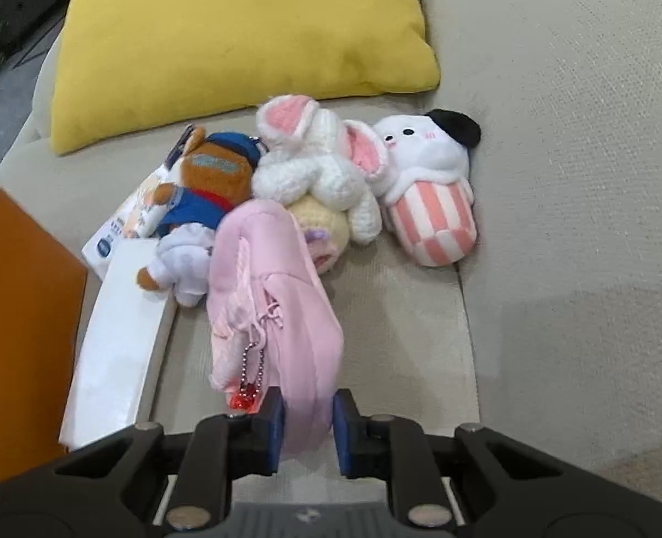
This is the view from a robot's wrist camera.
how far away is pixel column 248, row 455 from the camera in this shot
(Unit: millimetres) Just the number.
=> 88
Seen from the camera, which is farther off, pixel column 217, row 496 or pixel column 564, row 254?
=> pixel column 564, row 254
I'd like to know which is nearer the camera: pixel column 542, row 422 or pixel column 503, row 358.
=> pixel column 542, row 422
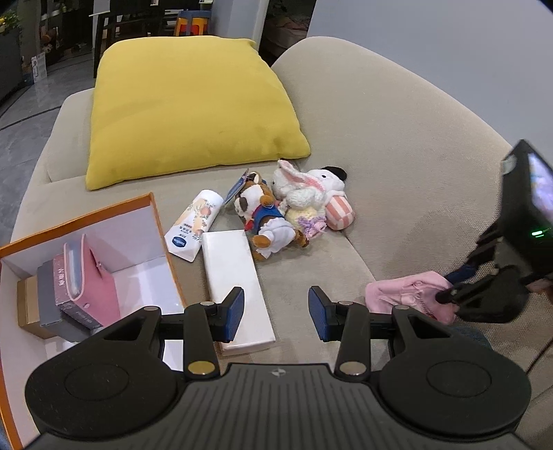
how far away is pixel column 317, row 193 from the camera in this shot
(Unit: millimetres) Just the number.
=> 361
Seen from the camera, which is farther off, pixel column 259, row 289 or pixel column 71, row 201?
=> pixel column 71, row 201
